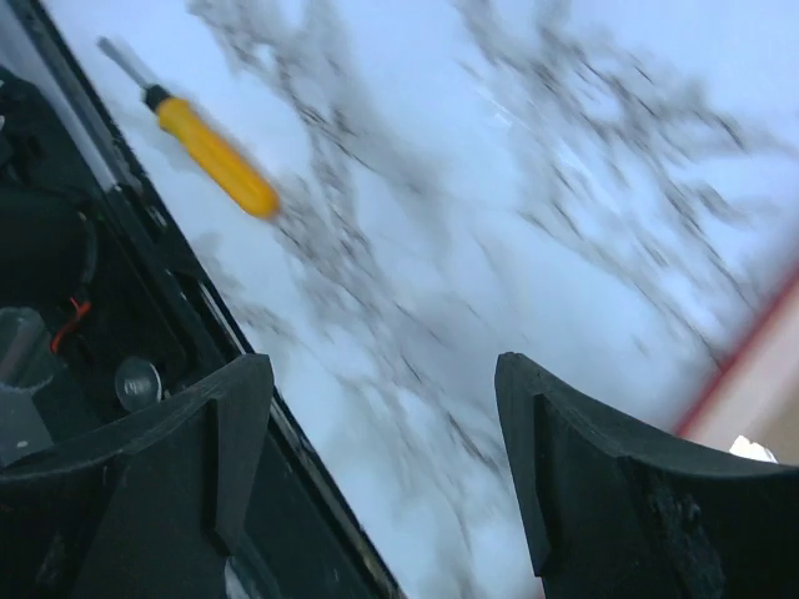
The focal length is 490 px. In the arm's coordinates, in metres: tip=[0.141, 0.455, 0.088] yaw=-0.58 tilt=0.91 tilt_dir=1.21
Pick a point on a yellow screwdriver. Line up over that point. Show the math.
Yellow screwdriver: at (206, 146)
Where the gripper would land: (433, 347)
Offset right in the image ≈ -0.104 m
Offset up in the image ≈ 0.096 m
Image right, in the arm's axes = (cos(yaw), sin(yaw)) = (cos(-0.58), sin(-0.58)) = (0.836, -0.548)
Image up, in the arm's axes = (-sin(yaw), cos(yaw)) = (0.548, 0.836)
Move = offset right · image right + offset up · image up = -0.104 · (0.836, -0.548) + 0.096 · (0.548, 0.836) = (-0.034, 0.137) m
Goal = tip + move = (0.141, 0.455) + (-0.034, 0.137) = (0.107, 0.592) m
Length of the move = √((-0.034)² + 0.137²) = 0.141 m
Lined up to begin with (within 0.02 m)? 0.141 ≥ 0.02, so no
